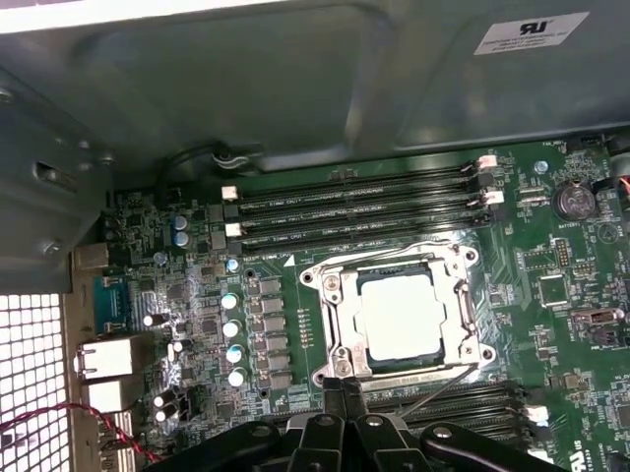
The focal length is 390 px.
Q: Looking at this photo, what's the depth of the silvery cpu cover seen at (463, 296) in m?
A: 0.216 m
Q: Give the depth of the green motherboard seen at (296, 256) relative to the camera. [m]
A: 0.222 m
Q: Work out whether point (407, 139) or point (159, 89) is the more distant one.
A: Point (407, 139)
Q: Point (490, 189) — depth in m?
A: 0.212 m
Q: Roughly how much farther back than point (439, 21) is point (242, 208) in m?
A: 0.107 m
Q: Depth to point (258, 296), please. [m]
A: 0.218 m
